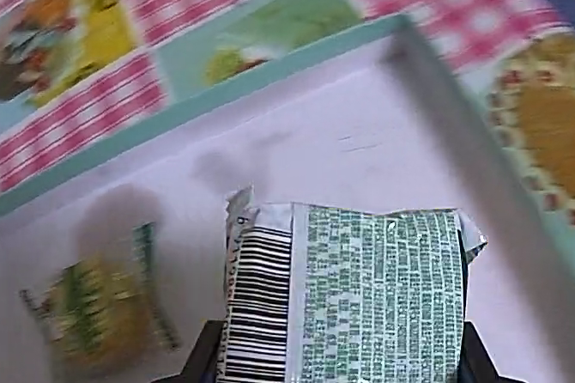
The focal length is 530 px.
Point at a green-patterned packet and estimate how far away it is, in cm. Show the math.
Location: (340, 350)
Opposite edges: (222, 342), (458, 358)
Size in pixels = sqrt((458 - 222)**2 + (358 - 342)**2) = 237 px
Real size ~ 4.6 cm
Depth = focal length * real size / size in pixels = 530 * 4.6 / 237 = 10.3 cm
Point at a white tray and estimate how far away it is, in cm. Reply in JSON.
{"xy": [359, 118], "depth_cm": 25.6}
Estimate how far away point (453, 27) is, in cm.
27.2
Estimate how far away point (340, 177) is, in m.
0.244
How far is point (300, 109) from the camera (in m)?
0.263
